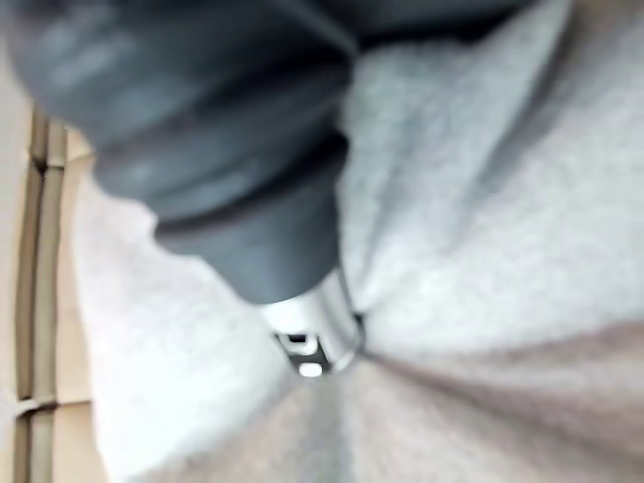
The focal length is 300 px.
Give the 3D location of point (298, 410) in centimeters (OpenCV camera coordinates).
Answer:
(-0.6, 5.6, 10.7)

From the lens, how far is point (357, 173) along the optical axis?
0.293 feet

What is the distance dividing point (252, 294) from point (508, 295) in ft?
0.26

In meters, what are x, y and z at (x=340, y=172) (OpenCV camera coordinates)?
(0.007, -0.020, 0.075)

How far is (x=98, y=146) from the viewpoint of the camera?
73mm

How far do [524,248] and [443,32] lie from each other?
0.218ft

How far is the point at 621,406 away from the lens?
0.08 m

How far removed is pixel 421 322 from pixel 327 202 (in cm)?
5.2

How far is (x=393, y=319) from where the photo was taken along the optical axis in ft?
0.33

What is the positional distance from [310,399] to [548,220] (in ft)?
0.32

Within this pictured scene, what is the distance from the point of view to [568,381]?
3.53 inches

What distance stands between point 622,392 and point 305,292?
0.308 ft

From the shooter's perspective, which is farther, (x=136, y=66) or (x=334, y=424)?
(x=334, y=424)

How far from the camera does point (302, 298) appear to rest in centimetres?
8.7

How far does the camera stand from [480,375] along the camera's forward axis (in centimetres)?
9.7

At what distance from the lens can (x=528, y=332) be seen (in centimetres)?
9.4

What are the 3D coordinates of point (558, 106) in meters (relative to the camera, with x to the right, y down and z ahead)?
(0.073, -0.044, 0.090)

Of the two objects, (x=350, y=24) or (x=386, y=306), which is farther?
(x=386, y=306)

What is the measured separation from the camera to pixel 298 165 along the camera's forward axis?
70 mm

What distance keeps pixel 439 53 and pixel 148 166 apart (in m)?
0.08

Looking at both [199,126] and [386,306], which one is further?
[386,306]
